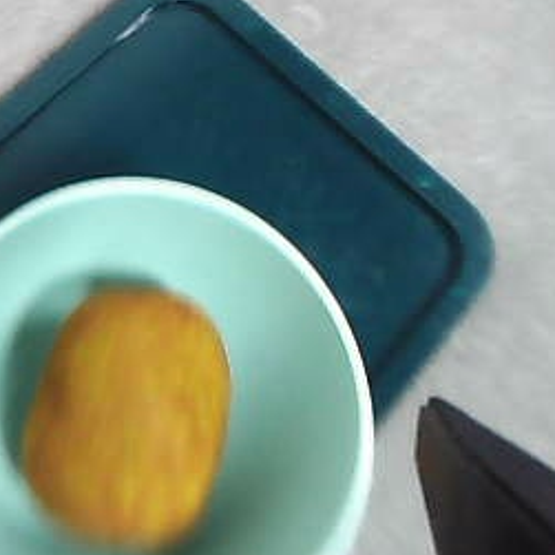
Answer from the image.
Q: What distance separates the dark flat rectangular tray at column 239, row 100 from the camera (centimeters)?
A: 36.4 cm
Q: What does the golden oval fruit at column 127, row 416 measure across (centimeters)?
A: 5.3 cm
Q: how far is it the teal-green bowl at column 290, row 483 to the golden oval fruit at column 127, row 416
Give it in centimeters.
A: 5.2 cm
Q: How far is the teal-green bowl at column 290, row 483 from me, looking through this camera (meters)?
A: 0.280 m
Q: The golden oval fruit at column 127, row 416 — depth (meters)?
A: 0.266 m
